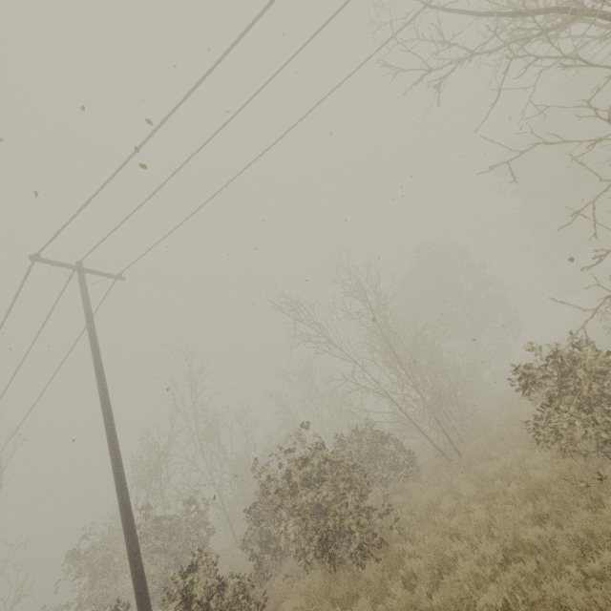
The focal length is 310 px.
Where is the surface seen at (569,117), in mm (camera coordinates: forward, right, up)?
(23031, 19900, 14143)

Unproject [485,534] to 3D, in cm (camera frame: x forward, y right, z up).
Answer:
(637, 375, -477)

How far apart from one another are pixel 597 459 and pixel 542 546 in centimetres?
267

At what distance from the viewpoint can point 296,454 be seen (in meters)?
23.5

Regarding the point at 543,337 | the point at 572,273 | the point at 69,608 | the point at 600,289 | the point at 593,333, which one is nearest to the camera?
the point at 69,608

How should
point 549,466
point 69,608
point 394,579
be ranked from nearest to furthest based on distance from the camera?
point 394,579 < point 549,466 < point 69,608

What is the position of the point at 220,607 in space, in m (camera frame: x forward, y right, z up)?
(7.06, -1.97, -6.98)

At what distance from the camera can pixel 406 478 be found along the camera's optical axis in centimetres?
1277

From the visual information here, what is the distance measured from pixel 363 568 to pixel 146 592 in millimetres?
5023

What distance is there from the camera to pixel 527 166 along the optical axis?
81.7ft

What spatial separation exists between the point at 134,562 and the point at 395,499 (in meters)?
8.16

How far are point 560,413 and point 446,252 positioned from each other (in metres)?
26.7

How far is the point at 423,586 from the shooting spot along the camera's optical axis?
577 centimetres

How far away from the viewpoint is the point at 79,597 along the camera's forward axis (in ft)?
51.2

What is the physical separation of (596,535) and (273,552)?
9.49m

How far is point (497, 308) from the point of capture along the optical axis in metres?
30.5

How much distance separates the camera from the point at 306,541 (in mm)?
8891

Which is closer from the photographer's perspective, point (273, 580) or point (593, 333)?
point (273, 580)

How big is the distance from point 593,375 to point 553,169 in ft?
85.1

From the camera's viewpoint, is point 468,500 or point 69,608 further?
point 69,608

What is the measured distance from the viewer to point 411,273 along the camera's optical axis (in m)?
31.5

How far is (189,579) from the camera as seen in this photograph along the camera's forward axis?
6.93 meters

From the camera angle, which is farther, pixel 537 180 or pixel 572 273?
pixel 572 273
